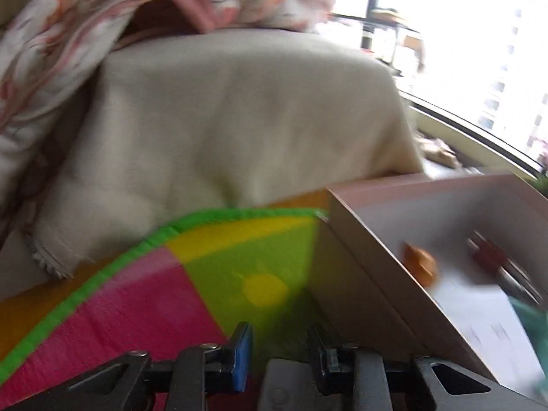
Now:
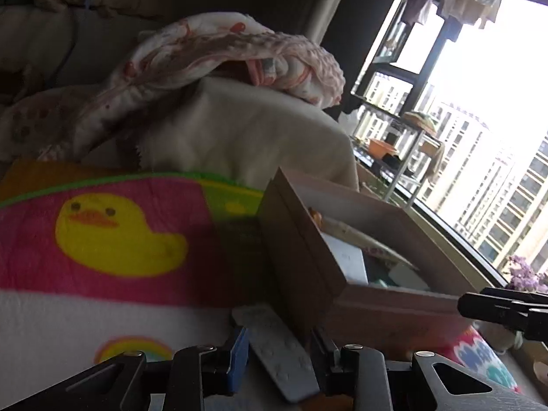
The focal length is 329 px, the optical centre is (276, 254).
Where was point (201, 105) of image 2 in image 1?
[114, 115]
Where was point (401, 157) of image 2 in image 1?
[386, 58]
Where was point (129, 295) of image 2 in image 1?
out of view
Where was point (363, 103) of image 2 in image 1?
hidden
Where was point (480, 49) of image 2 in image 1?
out of view
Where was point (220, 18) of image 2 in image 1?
out of view
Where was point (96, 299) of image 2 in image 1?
out of view
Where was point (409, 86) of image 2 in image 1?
out of view
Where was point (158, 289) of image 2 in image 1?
out of view
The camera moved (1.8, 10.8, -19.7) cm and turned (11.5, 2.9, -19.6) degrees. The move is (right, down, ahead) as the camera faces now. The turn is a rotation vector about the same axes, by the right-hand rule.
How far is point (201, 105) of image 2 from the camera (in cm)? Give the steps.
Same point in image 1: (114, 115)
Lens distortion: too large to triangulate
Depth by eye ≈ 36.6 cm
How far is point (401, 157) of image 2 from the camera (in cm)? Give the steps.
Same point in image 1: (386, 58)
Lens distortion: too large to triangulate
Depth by eye ≈ 217.6 cm
